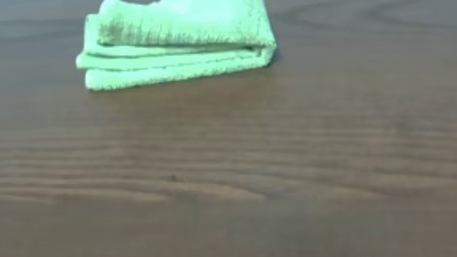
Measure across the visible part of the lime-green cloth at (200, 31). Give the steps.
True size ≈ 15.3 cm
Endpoints: (84, 47), (268, 23)
Size in the image = √((268 − 84)² + (47 − 23)²) = 186 px
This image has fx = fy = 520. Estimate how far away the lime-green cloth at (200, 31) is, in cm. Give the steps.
Distance = focal length × true size / size in the image = 520 × 15.3 / 186 = 42.8 cm
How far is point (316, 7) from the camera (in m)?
0.524
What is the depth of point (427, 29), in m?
0.473
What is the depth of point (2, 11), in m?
0.572
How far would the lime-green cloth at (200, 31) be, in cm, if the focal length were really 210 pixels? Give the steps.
Distance = focal length × true size / size in the image = 210 × 15.3 / 186 = 17.3 cm
